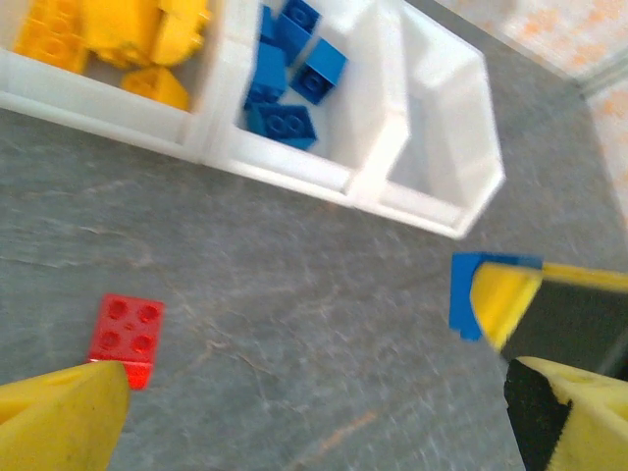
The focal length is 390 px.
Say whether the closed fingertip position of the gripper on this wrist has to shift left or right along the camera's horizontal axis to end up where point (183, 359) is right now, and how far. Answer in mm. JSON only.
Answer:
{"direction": "left", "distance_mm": 77}

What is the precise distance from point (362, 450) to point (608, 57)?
799 millimetres

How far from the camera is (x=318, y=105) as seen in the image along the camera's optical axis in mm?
347

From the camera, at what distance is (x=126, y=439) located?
0.206 m

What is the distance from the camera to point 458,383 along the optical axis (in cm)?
33.9

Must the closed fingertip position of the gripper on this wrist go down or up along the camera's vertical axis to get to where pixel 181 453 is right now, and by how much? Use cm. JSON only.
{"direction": "down", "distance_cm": 8.8}

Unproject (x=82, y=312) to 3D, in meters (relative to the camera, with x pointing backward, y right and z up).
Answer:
(-0.213, -0.126, -0.042)

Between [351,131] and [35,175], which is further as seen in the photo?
[351,131]

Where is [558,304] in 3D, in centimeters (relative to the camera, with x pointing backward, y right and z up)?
(-14.2, 9.3, -2.5)

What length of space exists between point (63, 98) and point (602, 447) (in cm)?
25.3

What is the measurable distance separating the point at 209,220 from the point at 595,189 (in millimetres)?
630

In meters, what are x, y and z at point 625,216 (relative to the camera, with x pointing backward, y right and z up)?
(-0.638, 0.528, 0.034)

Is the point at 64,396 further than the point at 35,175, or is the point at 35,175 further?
the point at 35,175

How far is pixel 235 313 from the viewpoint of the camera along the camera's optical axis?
256mm

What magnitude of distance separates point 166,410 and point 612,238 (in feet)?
2.196

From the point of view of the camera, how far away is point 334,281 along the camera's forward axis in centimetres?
30.4

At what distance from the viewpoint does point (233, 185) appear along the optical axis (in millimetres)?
284

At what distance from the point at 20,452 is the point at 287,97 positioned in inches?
12.29

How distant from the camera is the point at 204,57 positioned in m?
0.245

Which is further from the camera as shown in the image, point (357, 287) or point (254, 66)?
point (357, 287)

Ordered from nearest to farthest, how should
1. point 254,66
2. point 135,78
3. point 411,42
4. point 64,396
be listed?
point 64,396 → point 135,78 → point 254,66 → point 411,42

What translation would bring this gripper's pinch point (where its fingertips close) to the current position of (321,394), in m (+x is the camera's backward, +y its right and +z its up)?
(-0.177, 0.007, -0.077)

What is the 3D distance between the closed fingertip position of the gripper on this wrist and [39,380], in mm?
59

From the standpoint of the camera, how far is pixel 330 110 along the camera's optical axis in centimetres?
35.0

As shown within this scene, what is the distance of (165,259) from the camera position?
0.244 metres

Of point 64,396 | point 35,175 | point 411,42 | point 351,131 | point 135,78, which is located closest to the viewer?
point 64,396

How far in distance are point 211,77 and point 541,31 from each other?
645mm
